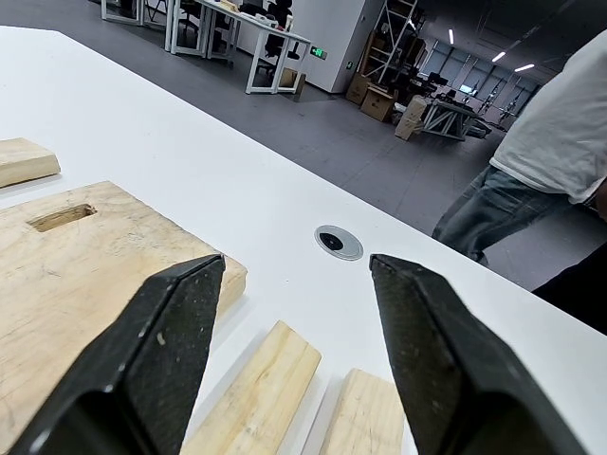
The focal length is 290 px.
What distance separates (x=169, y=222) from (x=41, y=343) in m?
0.108

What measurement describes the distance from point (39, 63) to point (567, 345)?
788 mm

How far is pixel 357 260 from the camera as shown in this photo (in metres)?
0.305

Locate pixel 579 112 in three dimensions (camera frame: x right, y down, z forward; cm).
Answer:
(80.2, -38.2, 81.4)

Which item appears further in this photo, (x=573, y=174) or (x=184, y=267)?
(x=573, y=174)

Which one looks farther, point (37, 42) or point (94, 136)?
point (37, 42)

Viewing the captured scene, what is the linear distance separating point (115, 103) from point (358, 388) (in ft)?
1.512

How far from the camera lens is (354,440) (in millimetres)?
146

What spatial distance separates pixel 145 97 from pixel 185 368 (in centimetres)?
50.5

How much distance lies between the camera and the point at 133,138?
343 mm

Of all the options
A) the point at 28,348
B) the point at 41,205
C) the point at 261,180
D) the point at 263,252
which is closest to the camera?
the point at 28,348

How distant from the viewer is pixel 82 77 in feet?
1.410

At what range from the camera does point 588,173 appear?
2.774ft

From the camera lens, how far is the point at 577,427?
0.751ft

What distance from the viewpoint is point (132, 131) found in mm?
356

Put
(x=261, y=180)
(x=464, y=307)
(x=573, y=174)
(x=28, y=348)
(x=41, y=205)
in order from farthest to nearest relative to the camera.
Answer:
(x=573, y=174), (x=261, y=180), (x=41, y=205), (x=28, y=348), (x=464, y=307)

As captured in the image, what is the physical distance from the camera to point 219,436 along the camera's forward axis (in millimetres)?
128

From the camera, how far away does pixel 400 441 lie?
15.2cm

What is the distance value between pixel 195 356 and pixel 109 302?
0.103 metres

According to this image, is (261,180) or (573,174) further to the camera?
(573,174)

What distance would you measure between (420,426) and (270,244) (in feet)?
0.732

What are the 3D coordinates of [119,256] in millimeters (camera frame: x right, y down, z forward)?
(-109, 6, 177)

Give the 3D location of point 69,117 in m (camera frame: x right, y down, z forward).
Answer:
(-0.266, -0.150, 0.334)
